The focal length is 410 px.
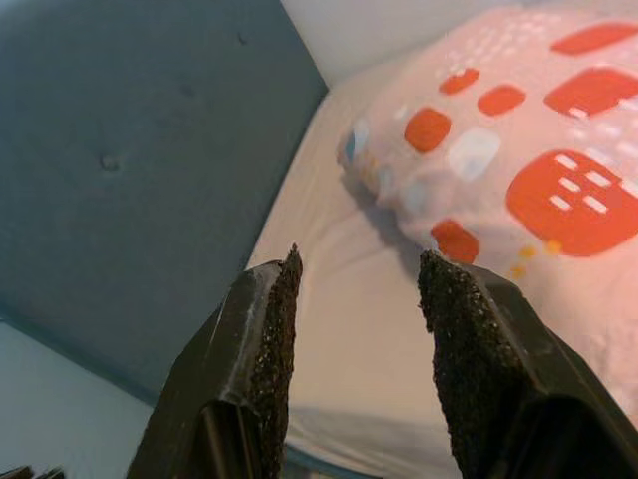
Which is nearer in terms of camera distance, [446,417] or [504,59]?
[446,417]

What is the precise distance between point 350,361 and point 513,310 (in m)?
0.454

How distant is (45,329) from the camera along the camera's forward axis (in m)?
0.515

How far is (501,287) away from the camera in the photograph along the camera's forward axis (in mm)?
79

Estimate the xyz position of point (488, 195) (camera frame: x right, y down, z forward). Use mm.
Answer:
(141, -34, 334)

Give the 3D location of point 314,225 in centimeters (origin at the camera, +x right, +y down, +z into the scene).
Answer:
(-0.7, -2.0, 75.7)

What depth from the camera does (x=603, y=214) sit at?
265 mm

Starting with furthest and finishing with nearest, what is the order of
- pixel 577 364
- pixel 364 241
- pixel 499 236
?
1. pixel 364 241
2. pixel 499 236
3. pixel 577 364

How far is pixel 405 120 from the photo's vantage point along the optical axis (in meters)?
0.478

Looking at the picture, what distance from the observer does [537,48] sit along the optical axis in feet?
1.331

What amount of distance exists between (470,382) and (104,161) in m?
0.644

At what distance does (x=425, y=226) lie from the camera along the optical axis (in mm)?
383

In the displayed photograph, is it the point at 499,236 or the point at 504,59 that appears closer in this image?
the point at 499,236

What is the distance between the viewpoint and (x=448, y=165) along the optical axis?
14.99 inches

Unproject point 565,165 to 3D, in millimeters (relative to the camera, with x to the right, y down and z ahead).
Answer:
(183, -52, 297)

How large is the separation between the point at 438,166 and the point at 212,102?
55.2 centimetres

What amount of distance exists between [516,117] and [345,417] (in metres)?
0.359

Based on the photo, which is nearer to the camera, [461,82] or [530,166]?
[530,166]

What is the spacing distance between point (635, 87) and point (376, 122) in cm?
28.8

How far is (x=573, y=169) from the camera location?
0.292 metres

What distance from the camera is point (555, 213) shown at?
28.5 centimetres

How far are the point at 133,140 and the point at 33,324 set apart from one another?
0.302 meters

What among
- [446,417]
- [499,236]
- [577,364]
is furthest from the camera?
[499,236]
